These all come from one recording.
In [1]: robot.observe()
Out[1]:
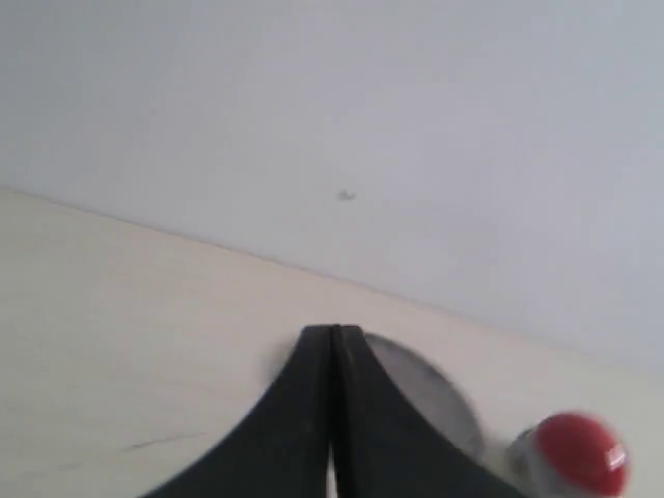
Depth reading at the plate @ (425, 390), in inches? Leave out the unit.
22.5
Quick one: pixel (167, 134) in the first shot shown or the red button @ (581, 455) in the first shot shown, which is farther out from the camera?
pixel (167, 134) in the first shot shown
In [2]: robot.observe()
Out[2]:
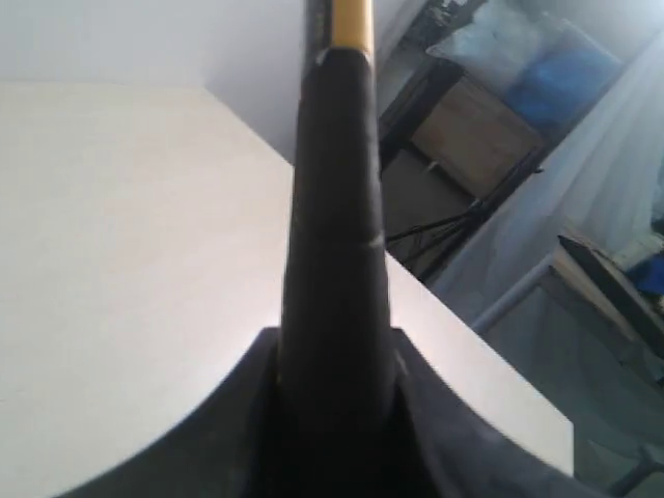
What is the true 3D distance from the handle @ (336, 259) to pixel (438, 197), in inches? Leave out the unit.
124.8
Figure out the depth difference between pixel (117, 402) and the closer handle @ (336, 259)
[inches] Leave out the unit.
9.6
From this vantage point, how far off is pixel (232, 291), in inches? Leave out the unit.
18.8
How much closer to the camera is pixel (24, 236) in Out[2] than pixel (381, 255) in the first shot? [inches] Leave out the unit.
13.7
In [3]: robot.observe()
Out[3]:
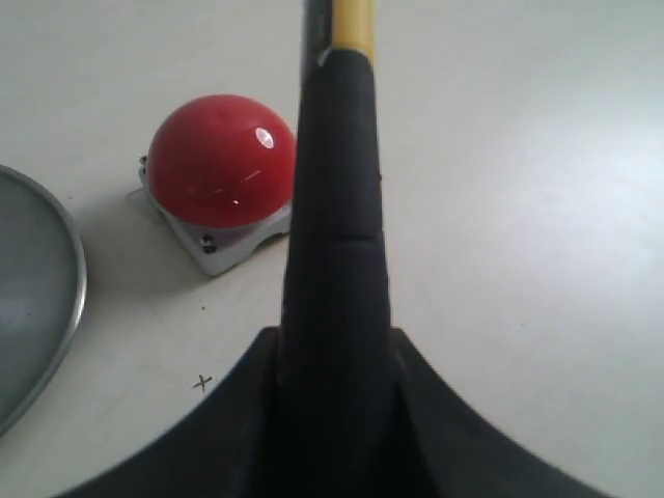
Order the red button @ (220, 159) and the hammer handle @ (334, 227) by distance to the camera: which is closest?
hammer handle
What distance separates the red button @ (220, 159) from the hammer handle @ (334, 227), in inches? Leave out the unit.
8.0
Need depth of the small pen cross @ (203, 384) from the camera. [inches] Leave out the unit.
11.0
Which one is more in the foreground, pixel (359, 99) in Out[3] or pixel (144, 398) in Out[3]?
pixel (359, 99) in Out[3]
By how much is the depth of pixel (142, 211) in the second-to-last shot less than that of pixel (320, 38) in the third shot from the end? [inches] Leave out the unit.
4.3
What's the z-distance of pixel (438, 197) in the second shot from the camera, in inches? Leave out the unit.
125.2
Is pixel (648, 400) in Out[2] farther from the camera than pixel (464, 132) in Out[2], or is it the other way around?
pixel (464, 132) in Out[2]
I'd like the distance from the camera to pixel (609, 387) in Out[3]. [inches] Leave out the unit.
12.1
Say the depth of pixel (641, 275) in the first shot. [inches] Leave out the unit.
31.0
